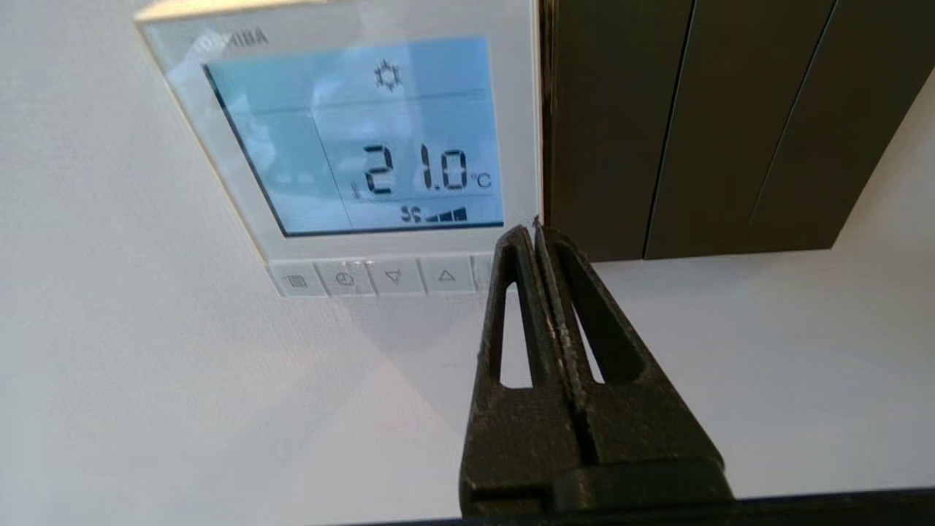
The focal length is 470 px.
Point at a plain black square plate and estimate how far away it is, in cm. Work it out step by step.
Pixel: (620, 124)
Opposite edges: (544, 130), (896, 130)
Apparent size = 896 − 544 = 352 px
Actual size ≈ 8.5 cm
Distance = focal length × actual size / apparent size = 470 × 8.5 / 352 = 11.3 cm
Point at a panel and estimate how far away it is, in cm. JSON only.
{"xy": [350, 145], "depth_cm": 11.7}
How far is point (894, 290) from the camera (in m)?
0.157
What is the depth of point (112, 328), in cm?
19.5
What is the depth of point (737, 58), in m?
0.102
